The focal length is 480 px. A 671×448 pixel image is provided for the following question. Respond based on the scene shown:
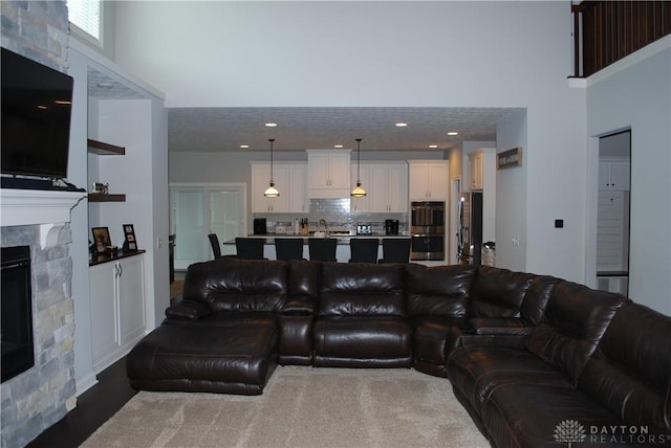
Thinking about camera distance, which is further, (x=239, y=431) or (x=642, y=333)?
(x=239, y=431)

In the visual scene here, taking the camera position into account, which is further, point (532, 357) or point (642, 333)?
point (532, 357)

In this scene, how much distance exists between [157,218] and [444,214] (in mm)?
6011

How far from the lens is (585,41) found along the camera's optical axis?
19.2ft

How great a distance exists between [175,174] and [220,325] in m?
7.27

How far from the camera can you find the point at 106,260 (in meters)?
4.43

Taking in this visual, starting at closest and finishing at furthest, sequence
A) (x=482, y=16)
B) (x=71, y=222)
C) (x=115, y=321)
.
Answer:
(x=71, y=222) < (x=115, y=321) < (x=482, y=16)

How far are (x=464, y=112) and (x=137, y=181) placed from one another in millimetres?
4070

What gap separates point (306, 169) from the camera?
1023 centimetres

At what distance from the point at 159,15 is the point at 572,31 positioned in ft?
16.5

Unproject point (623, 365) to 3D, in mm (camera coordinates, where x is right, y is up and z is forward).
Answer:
(1554, -767, 2584)

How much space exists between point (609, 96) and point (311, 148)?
560 cm

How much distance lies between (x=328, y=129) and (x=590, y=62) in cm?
360

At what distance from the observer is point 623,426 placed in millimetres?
2307

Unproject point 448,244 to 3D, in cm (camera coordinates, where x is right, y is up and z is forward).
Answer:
(224, -41, 951)

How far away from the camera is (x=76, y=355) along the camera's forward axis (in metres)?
3.75

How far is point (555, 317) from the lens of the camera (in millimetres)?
3398

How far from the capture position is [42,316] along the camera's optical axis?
3164mm

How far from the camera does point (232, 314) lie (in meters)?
4.67

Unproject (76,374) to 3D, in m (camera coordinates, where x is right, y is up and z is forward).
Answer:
(-2.04, -1.19, 3.77)

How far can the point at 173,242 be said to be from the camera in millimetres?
9508

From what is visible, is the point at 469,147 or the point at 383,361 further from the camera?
the point at 469,147

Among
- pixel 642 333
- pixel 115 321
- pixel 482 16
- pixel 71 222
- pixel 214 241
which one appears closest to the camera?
pixel 642 333
